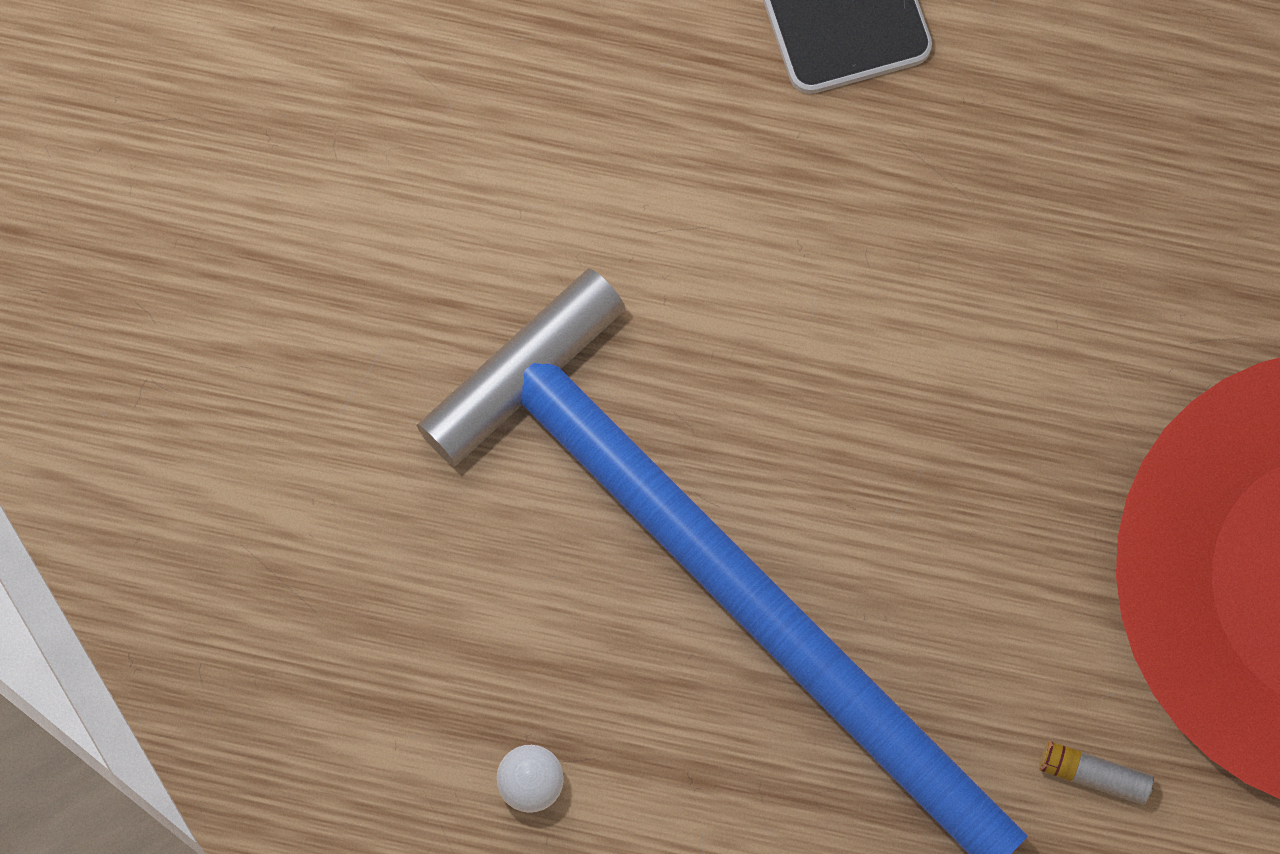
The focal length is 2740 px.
depth from camera for the hammer at pixel x=704, y=549
No need to be exact. Tell me briefly. I'd estimate 1.3 meters.
Estimate depth: the battery at pixel x=1096, y=773. No need to be exact. Tell me briefly. Looks like 1.2 meters.
Can you measure the hammer at pixel x=704, y=549 to the battery at pixel x=1096, y=773? No need to be exact. Tell me briefly. The distance is about 0.2 meters.
Not the pixel distance, the real one: how far is the spot at pixel x=1269, y=382 from the ball at pixel x=530, y=778? No need to be exact. Tell me briefly. About 0.4 meters, straight-line.
Work out how far the spot at pixel x=1249, y=769 is from the spot at pixel x=71, y=447. No need to be exact. Tell me briefly. The distance is about 0.6 meters.
Can you tell how far the spot at pixel x=571, y=401 is from the camera? No need to be exact. Tell me briefly. Looks like 1.3 meters.
Need depth of the ball at pixel x=530, y=778 from the camera. No need to be exact. Tell me briefly. Roughly 1.2 meters.
